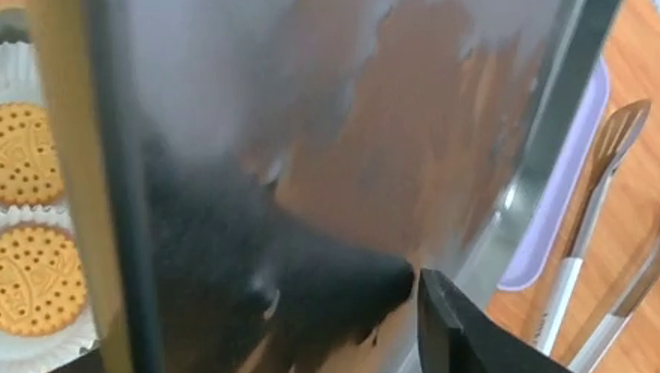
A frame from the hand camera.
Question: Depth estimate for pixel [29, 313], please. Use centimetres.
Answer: 28.6 cm.

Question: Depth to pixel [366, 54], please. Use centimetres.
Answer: 9.5 cm.

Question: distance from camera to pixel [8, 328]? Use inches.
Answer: 11.1 in.

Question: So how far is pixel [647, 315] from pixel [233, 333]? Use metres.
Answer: 0.478 m.

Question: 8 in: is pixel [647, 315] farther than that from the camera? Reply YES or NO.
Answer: YES.

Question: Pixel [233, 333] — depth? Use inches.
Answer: 3.6 in.

